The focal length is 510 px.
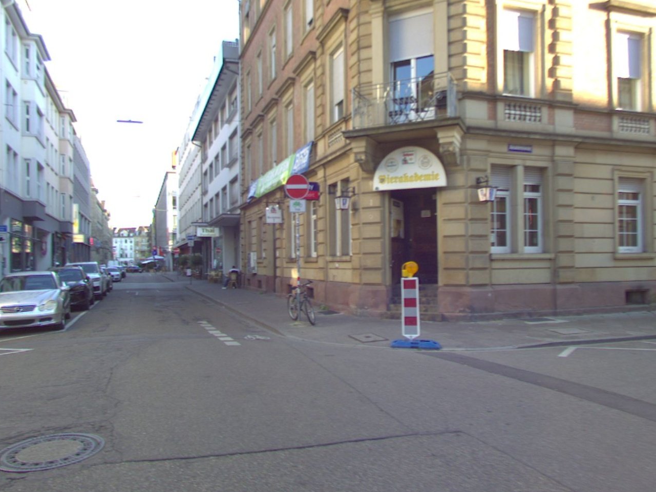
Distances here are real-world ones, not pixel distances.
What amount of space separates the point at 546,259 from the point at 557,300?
103 cm

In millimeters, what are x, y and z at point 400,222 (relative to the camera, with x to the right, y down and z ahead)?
(2035, -627, 14557)

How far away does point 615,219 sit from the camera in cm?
1393

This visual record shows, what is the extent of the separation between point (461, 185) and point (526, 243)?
2411 mm

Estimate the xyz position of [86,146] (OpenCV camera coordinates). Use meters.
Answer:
(-32.00, -12.76, 66.39)

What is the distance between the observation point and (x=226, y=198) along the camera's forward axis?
3316cm

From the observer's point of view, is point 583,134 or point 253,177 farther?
point 253,177

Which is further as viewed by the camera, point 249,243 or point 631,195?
point 249,243

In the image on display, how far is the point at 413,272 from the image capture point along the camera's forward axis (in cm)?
1437

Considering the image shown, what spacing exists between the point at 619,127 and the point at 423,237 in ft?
19.2

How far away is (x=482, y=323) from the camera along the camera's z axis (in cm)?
1197

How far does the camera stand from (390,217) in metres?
13.3

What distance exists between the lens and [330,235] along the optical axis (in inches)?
618

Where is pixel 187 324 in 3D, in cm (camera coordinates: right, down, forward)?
(-373, 204, 1341)

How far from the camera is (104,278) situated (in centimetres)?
2481

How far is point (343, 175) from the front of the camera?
14482 mm

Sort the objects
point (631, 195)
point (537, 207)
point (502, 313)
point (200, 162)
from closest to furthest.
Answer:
point (502, 313), point (631, 195), point (537, 207), point (200, 162)

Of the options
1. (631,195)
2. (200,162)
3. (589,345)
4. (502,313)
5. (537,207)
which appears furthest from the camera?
(200,162)

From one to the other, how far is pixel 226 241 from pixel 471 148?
81.3 feet

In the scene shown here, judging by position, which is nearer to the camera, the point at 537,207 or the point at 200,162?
the point at 537,207

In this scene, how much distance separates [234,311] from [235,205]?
15.5m

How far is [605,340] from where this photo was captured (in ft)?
33.3

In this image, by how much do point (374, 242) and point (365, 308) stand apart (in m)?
1.65
